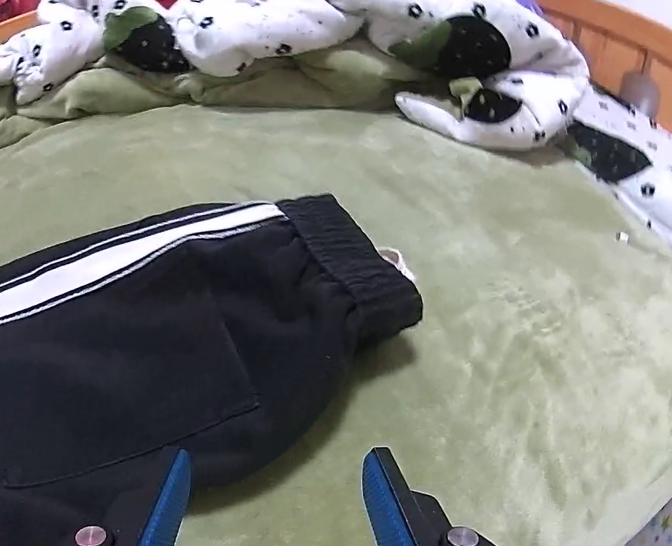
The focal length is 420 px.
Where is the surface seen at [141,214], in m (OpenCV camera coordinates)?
(-0.200, -0.068, 0.407)

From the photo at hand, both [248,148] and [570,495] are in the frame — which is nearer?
[570,495]

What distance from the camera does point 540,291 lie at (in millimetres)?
362

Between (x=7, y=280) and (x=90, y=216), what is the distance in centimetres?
14.5

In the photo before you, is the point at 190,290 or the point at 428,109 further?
the point at 428,109

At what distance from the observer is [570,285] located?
37.7 centimetres

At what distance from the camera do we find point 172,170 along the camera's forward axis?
0.485 metres

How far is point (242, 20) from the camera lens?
56.3cm

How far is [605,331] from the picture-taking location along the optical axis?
33.2cm

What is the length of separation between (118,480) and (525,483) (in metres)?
0.241

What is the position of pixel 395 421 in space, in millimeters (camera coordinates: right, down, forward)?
(39, 89, 245)

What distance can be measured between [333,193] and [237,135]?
0.214 meters

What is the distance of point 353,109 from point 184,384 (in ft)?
1.983

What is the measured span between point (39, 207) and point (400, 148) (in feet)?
1.594

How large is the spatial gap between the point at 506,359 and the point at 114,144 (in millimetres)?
589

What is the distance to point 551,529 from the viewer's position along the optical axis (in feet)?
0.644

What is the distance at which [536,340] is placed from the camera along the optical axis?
312mm

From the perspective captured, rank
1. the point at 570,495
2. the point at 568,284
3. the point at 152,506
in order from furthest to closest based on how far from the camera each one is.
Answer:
the point at 568,284, the point at 570,495, the point at 152,506

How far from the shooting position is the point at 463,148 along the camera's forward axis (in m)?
0.619

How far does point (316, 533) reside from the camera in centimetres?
18.9

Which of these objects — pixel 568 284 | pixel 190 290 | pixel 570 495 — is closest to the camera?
pixel 570 495

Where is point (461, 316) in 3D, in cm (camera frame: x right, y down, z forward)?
(10.0, 3.2, 32.2)
